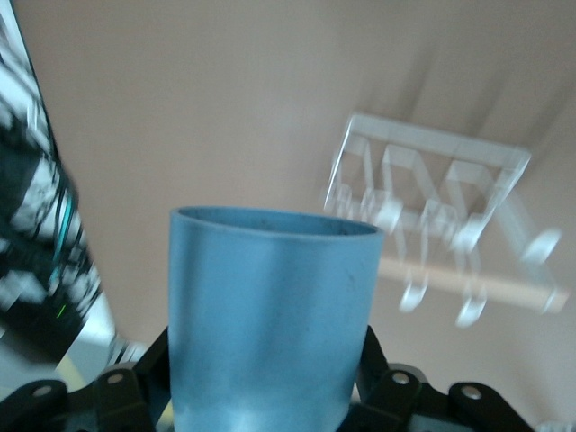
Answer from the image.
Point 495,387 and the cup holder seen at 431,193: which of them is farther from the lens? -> point 495,387
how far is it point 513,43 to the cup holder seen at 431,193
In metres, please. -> 0.196 metres
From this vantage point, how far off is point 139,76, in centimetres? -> 42.7 centimetres
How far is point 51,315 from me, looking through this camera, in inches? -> 29.4 inches
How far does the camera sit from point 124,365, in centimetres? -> 12.1 centimetres
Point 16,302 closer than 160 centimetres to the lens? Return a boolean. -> true
